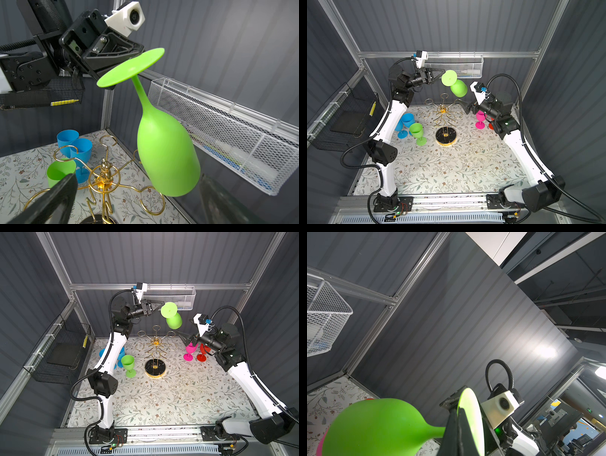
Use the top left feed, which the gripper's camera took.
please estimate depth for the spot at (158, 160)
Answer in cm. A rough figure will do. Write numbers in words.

fifteen centimetres

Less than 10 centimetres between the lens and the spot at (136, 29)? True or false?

false

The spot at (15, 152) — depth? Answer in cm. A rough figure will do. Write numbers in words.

sixty centimetres

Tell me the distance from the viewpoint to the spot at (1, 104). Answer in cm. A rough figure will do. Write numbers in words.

forty centimetres

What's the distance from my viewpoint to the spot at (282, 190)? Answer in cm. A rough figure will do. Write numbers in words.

thirty-seven centimetres

